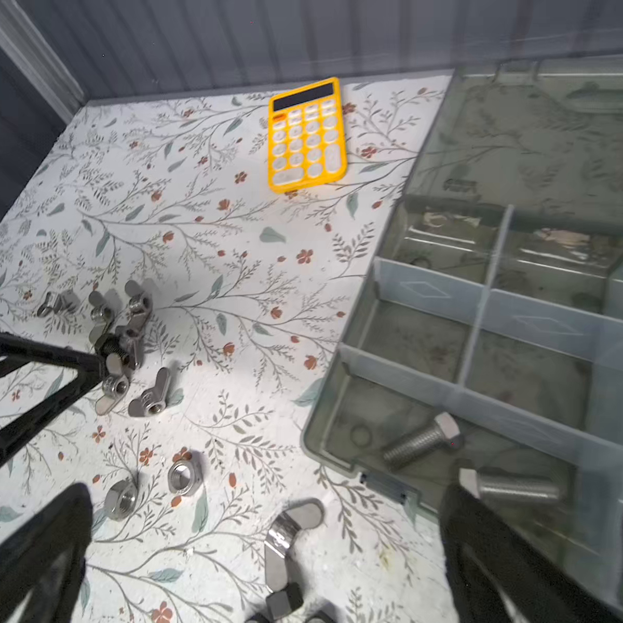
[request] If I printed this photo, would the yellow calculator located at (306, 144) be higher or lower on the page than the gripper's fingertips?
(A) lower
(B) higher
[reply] B
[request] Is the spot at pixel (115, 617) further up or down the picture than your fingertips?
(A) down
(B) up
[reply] A
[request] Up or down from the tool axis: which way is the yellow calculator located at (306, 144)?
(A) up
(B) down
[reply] A
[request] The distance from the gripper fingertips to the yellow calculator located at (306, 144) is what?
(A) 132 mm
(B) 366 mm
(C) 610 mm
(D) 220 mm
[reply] B
